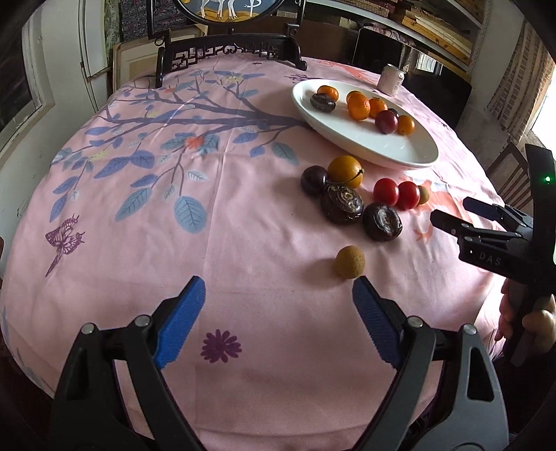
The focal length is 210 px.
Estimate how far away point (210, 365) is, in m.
0.11
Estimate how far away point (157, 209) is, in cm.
17.3
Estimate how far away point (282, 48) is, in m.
0.46
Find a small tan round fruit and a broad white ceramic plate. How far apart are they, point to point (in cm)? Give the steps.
Small tan round fruit: pixel (350, 259), depth ≈ 15.2 cm
Broad white ceramic plate: pixel (394, 151), depth ≈ 27.5 cm
Difference across the image ≈ 18.0 cm
Depth difference = 27.5 - 15.2 = 12.3 cm
Distance = √(difference across the image² + depth difference²) = √(18.0² + 12.3²) = 21.8 cm
